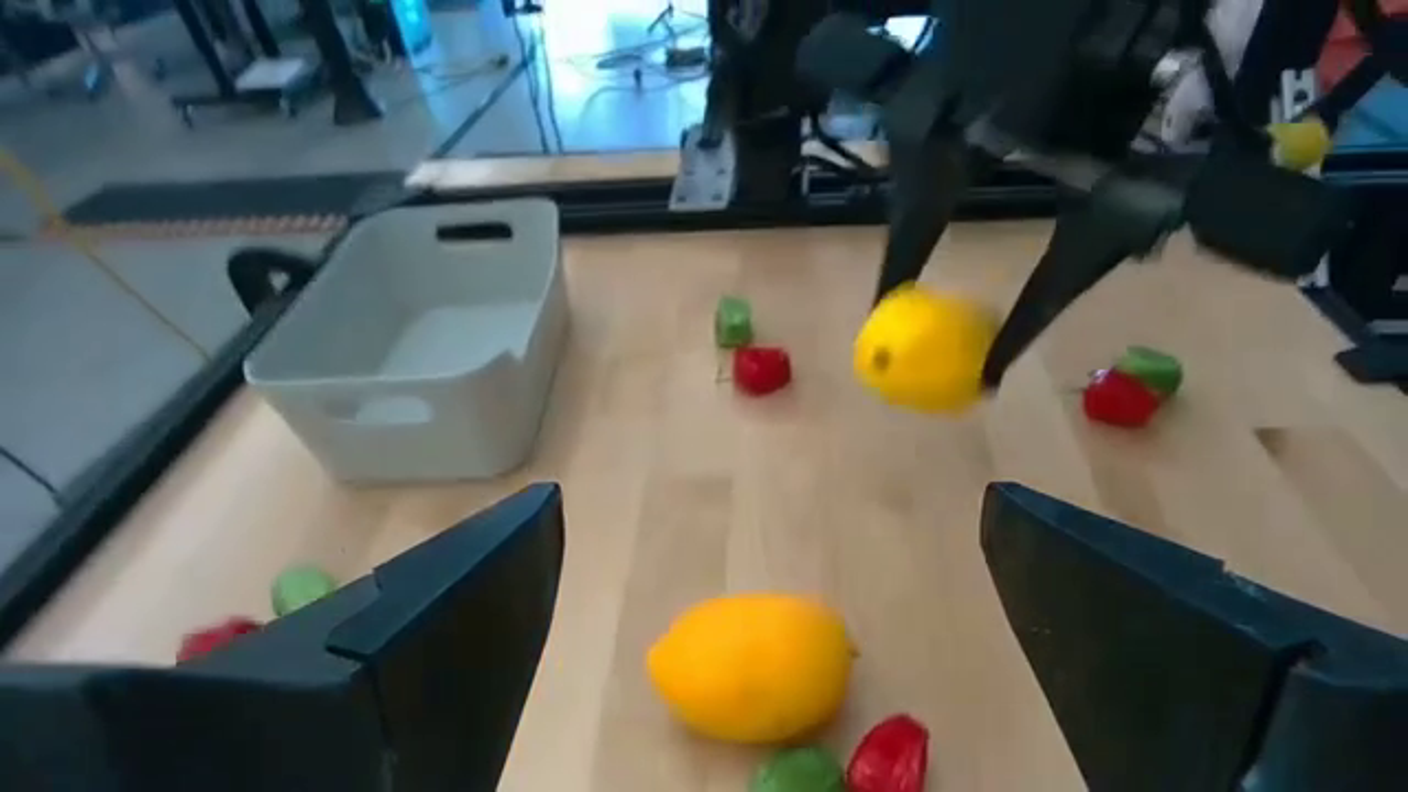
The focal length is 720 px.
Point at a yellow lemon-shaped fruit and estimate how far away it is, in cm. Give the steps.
Location: (751, 656)
Endpoints: (647, 668), (848, 668)
Span in the image = 848 - 647 = 201 px
Real span ~ 7.5 cm
Depth = focal length * real span / span in the image = 720 * 7.5 / 201 = 26.9 cm
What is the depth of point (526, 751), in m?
0.286
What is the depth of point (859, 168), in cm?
60.1
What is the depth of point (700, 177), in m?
0.623
